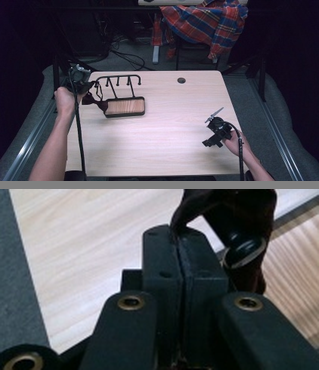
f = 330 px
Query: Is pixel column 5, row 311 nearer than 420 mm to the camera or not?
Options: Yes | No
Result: No
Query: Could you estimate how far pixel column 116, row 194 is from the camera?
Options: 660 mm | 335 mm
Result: 335 mm
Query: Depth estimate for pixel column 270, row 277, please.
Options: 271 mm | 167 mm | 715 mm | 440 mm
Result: 271 mm
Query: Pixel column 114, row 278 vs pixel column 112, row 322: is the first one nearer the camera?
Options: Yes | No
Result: No
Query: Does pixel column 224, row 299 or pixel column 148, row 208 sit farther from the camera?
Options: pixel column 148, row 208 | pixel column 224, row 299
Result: pixel column 148, row 208
